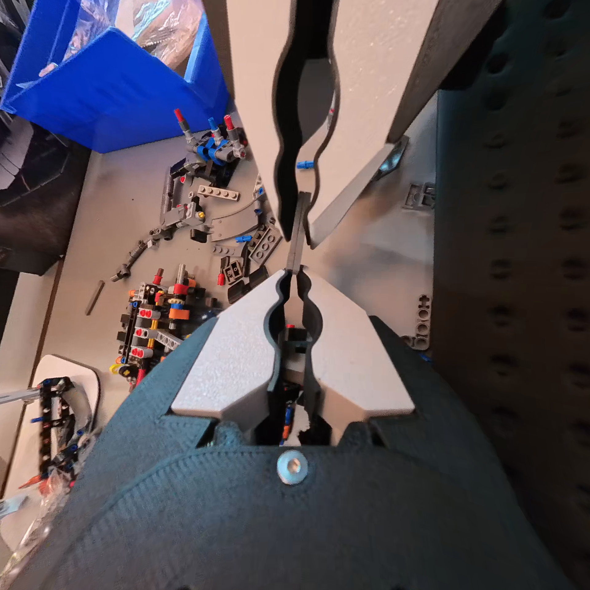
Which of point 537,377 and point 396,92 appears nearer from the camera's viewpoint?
point 396,92

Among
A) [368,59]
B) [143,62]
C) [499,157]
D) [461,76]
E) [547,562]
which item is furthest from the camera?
[143,62]

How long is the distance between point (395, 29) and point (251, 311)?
93 millimetres

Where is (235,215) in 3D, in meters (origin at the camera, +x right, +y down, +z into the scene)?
(-0.054, -0.072, 0.223)

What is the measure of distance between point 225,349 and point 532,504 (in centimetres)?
13.2

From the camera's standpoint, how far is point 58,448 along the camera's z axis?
260mm

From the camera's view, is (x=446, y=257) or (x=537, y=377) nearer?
(x=537, y=377)

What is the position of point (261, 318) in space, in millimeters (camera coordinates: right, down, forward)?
(-12, 9, 93)

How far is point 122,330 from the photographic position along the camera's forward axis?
0.279 meters

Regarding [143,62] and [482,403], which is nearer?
[482,403]

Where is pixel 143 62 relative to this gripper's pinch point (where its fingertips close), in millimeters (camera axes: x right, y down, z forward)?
(-117, -164, 39)

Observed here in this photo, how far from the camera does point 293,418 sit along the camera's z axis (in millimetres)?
168

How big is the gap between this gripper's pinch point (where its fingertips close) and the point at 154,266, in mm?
197

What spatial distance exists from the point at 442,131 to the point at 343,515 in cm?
18.0

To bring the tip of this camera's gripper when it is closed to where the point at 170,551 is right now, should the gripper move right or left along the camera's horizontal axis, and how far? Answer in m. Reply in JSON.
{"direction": "left", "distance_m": 0.020}

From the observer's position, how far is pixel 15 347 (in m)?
0.408

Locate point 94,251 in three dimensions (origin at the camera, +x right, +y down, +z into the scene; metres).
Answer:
(-0.277, -0.061, 0.343)

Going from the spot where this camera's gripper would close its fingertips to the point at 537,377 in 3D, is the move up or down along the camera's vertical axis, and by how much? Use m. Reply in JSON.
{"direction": "down", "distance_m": 0.049}

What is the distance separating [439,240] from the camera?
134mm

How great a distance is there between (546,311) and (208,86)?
28.7cm

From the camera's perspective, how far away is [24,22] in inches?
13.22

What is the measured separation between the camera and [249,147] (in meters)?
0.235

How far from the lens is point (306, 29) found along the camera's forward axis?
0.079 metres

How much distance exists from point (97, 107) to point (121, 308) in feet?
0.708

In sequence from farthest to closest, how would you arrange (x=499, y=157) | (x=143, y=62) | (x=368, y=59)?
1. (x=143, y=62)
2. (x=499, y=157)
3. (x=368, y=59)

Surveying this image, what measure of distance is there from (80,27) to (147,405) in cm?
50.9

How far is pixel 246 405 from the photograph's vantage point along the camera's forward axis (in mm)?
66
